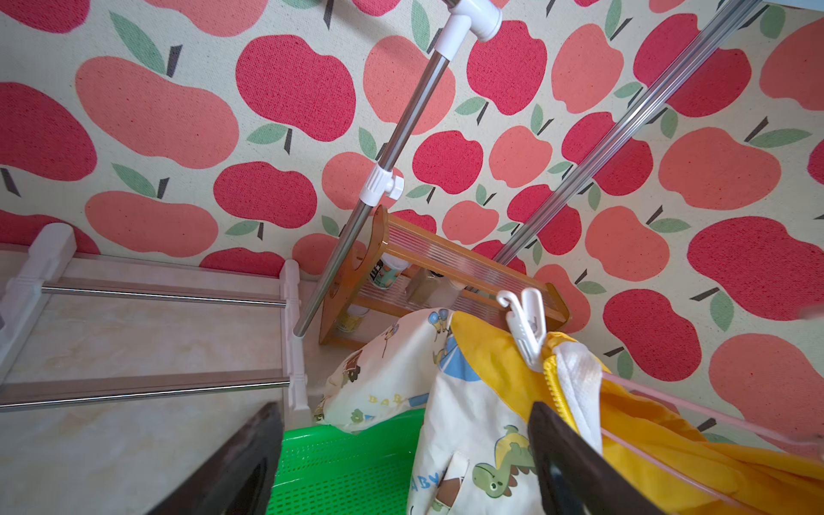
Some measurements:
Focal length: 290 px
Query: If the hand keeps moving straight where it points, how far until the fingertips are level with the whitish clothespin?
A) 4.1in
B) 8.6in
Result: A) 4.1in
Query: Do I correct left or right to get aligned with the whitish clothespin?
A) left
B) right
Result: B) right
